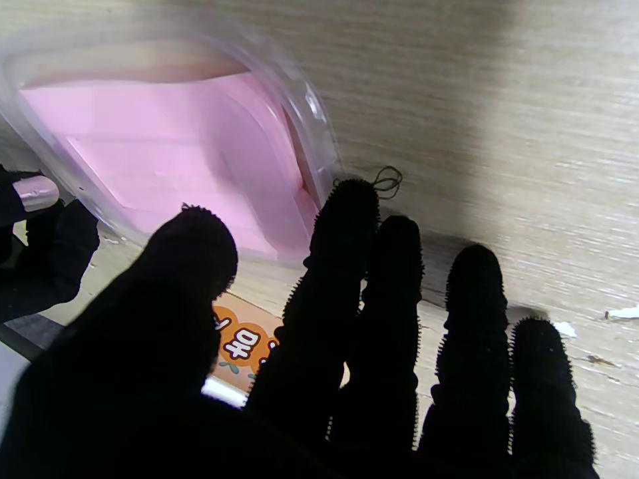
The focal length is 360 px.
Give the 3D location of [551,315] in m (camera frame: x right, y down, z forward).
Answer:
(0.081, 0.027, 0.123)

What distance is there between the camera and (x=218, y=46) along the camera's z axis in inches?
4.13

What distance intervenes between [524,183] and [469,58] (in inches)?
1.42

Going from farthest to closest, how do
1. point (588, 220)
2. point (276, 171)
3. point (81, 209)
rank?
point (81, 209)
point (276, 171)
point (588, 220)

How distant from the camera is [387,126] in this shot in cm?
10.0

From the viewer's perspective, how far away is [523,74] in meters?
0.077

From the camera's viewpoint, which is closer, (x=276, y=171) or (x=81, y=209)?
(x=276, y=171)

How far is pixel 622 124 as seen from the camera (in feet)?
0.246

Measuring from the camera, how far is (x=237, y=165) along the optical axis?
134mm

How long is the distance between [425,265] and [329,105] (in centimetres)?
6.7

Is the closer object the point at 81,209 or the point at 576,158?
the point at 576,158

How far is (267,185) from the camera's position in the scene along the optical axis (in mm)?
135

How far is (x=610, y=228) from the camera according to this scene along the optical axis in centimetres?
9.2

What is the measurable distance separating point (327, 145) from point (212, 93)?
0.131 feet

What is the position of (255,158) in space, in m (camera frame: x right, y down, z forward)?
(-0.022, -0.028, 0.128)

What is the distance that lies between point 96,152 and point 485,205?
0.545 ft

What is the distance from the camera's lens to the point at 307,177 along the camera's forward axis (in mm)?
125

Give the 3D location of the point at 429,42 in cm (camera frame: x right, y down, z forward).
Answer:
(2.5, -4.4, 8.1)

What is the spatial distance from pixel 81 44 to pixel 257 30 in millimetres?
73

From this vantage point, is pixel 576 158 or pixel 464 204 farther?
pixel 464 204

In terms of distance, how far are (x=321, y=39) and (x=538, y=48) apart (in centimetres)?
4.9

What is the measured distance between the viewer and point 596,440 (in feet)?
0.550

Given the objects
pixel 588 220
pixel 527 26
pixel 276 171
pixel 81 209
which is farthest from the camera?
pixel 81 209
